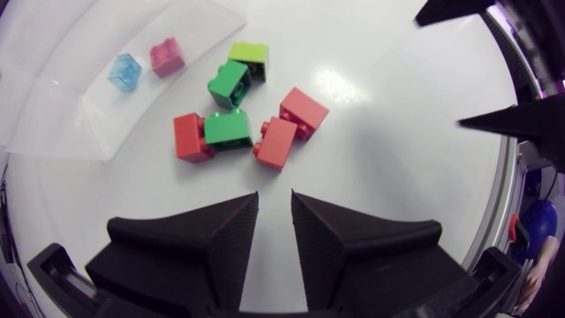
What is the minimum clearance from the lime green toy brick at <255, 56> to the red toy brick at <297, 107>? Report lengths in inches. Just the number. 1.3
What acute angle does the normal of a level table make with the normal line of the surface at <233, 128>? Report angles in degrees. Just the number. 0
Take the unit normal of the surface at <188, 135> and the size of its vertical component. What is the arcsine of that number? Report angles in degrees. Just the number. 89
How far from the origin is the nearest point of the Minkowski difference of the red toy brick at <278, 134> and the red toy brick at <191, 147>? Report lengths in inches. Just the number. 1.3
